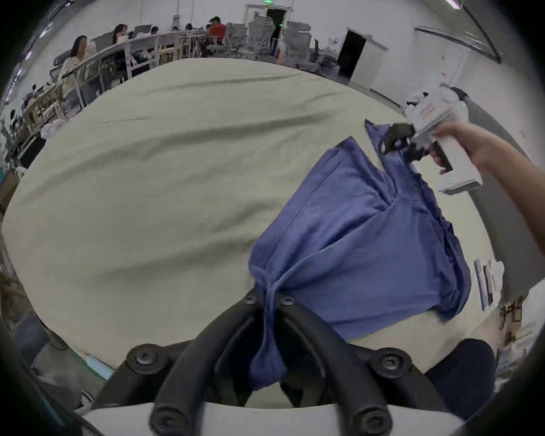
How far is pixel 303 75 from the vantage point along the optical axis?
0.742 metres

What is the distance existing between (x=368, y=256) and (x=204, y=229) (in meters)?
0.198

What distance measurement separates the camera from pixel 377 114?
61.6 centimetres

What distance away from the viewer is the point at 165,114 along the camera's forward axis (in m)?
0.278

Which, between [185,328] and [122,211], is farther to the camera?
[122,211]

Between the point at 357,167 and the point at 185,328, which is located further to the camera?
the point at 357,167

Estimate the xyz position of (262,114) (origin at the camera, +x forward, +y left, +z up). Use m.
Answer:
(0.330, 0.022, 0.225)

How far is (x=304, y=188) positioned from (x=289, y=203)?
0.040 m

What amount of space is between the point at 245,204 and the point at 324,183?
125 millimetres

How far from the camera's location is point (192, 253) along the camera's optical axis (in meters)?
0.157

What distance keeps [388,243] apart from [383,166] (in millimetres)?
217

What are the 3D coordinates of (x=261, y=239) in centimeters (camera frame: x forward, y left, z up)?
(17.5, 1.1, -2.2)

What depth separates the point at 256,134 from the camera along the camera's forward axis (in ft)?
0.930

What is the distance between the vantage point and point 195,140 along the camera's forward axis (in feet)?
0.804

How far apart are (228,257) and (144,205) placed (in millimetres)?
123

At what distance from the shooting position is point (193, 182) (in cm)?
20.2

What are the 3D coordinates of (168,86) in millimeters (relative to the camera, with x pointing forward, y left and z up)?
(382, 340, 431)

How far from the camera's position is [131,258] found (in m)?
0.137

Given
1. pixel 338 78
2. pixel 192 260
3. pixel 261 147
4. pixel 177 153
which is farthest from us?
pixel 338 78

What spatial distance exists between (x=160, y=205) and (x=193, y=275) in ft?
0.312

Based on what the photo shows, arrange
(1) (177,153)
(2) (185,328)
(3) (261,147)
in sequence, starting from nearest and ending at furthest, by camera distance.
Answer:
(2) (185,328)
(1) (177,153)
(3) (261,147)

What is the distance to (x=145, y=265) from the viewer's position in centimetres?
13.8

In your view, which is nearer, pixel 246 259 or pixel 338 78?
pixel 246 259
